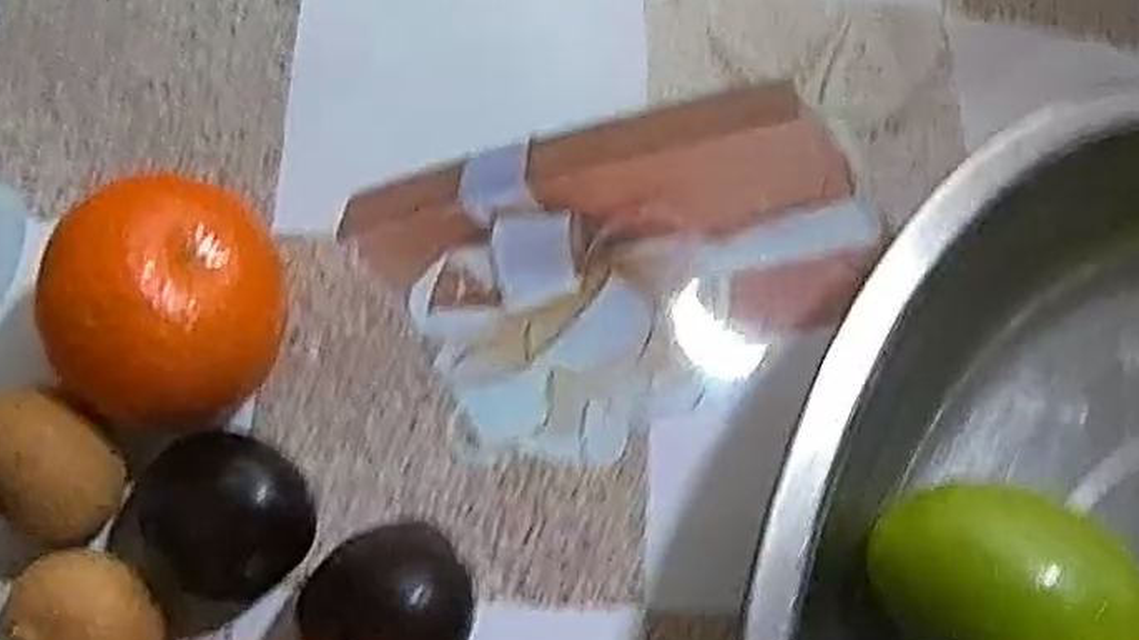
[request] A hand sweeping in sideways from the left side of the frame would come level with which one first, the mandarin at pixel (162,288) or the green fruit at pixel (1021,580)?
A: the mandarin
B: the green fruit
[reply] A: the mandarin
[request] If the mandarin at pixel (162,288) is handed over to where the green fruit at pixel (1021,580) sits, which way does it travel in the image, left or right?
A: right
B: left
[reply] A: right
